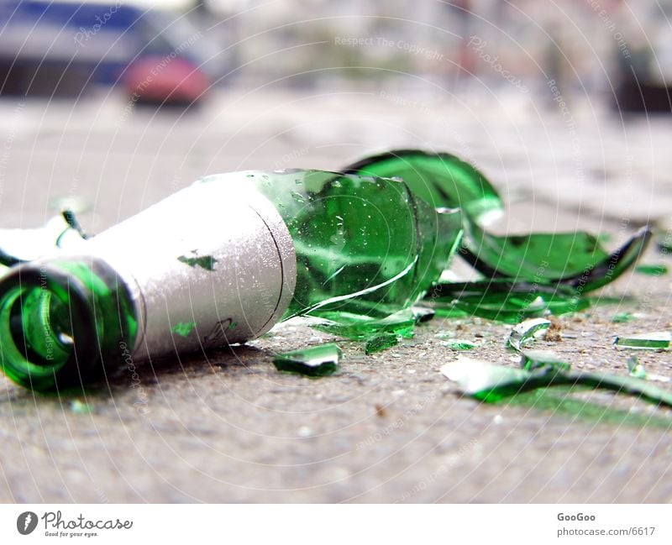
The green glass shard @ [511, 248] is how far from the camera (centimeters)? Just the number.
39.1
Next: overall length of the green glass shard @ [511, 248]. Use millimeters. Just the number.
85
